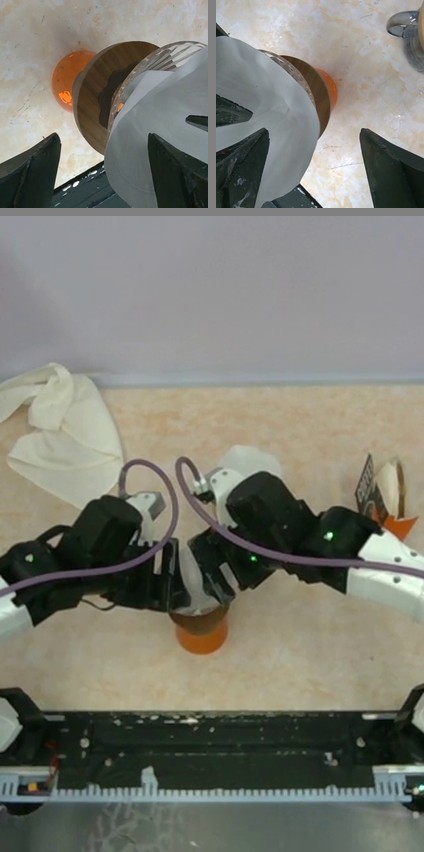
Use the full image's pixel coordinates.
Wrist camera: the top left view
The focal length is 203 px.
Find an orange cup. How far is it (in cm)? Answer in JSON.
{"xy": [66, 84], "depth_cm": 27.6}
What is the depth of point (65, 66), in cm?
26.8
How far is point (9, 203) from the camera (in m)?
0.07
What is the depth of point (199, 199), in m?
0.07
